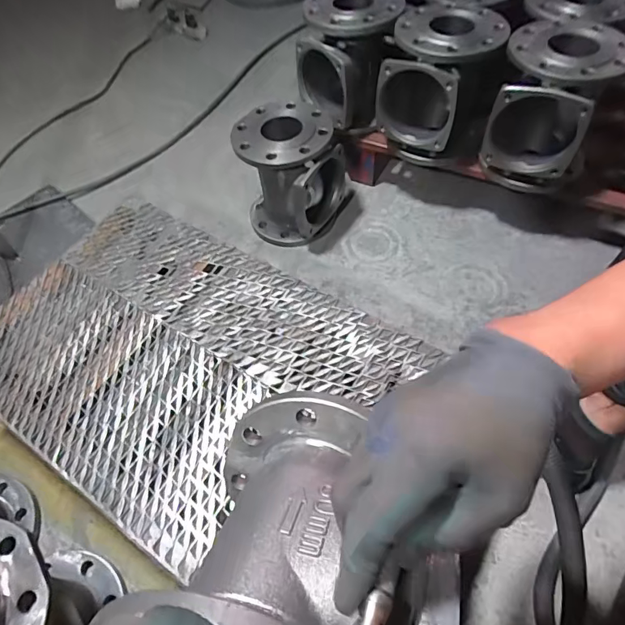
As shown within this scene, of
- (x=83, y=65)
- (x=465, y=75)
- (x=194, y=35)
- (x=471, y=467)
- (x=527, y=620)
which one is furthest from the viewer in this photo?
(x=194, y=35)

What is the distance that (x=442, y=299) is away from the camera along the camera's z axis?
911 millimetres

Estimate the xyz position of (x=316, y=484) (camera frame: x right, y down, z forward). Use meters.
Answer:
(0.003, 0.136, 0.358)

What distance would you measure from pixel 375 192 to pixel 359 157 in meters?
0.09

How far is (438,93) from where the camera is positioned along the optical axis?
88.4 centimetres

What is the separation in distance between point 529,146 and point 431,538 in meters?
0.96

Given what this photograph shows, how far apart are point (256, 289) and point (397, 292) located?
1.177 ft

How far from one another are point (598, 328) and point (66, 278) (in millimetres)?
718

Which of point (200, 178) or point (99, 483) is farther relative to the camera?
point (200, 178)

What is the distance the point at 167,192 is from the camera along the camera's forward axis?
1100mm

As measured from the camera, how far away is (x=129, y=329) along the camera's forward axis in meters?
0.66

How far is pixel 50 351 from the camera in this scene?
2.119ft

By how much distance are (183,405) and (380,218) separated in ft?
2.16

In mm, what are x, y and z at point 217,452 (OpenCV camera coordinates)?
(-115, 171, 552)

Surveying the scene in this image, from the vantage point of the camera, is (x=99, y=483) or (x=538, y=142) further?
(x=538, y=142)

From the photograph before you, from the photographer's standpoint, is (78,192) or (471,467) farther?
(78,192)

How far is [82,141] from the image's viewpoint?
1.35m

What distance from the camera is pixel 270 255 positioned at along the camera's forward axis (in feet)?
3.32

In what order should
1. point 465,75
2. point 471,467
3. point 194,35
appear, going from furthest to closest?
point 194,35, point 465,75, point 471,467

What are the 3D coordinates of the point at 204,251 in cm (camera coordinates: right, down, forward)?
(-17.3, -9.9, 72.9)

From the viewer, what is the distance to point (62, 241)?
1.05 meters

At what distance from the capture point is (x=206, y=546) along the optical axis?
1.634ft

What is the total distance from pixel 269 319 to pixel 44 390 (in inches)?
12.51
